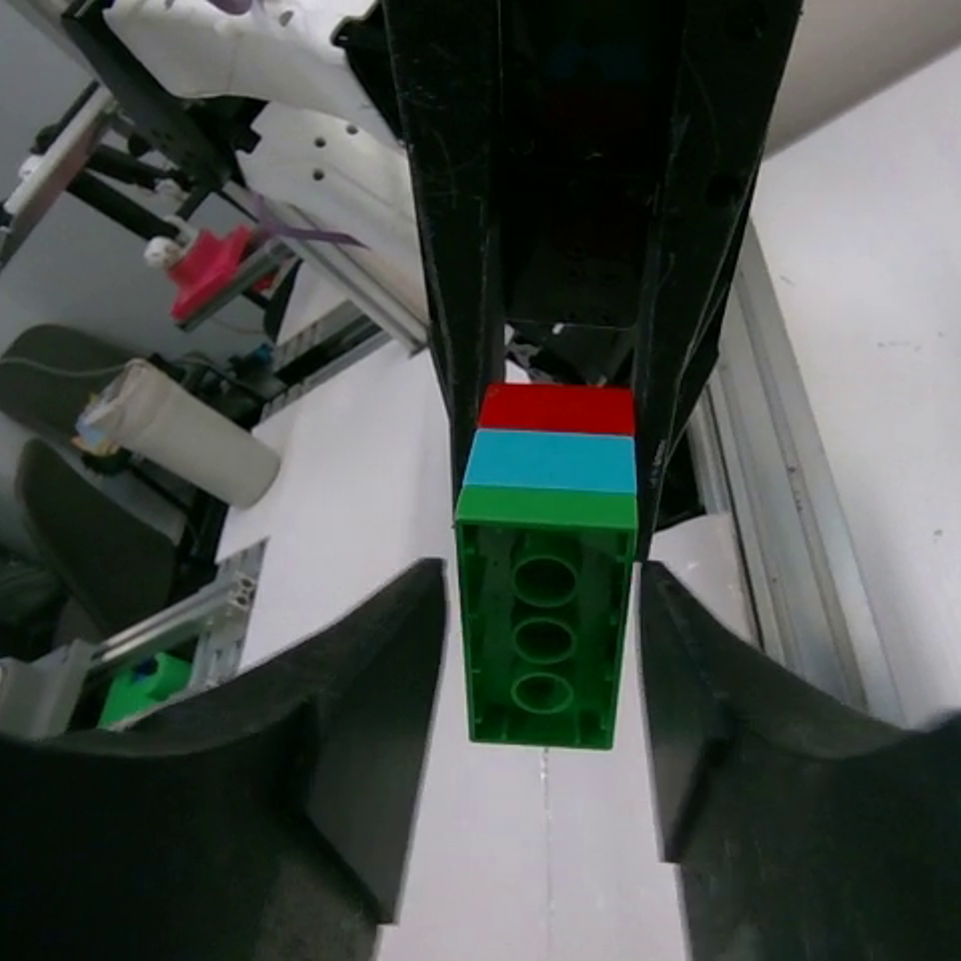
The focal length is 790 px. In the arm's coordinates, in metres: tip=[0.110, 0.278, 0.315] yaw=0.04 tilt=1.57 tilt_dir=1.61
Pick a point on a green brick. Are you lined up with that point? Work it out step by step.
Green brick: pixel (543, 621)
Going straight down, the gripper lands at: (539, 575)
Error right in the picture: about -0.002 m
Error up in the picture: about -0.006 m
Picture right, in the arm's axes = (cos(yaw), sin(yaw)) = (cos(0.04), sin(0.04)) = (0.999, 0.040)
Picture up, in the arm's axes = (-sin(yaw), cos(yaw)) = (-0.040, 0.999)
Move = error right * picture right + error up * picture up = -0.002 * (0.999, 0.040) + (-0.006) * (-0.040, 0.999) = (-0.002, -0.006) m
New position = tip + move = (0.110, 0.278) + (-0.002, -0.006) = (0.108, 0.272) m
Distance to move = sqrt((-0.002)^2 + (-0.006)^2) = 0.006 m
Lined up (within 0.02 m)? 0.006 < 0.02, so yes
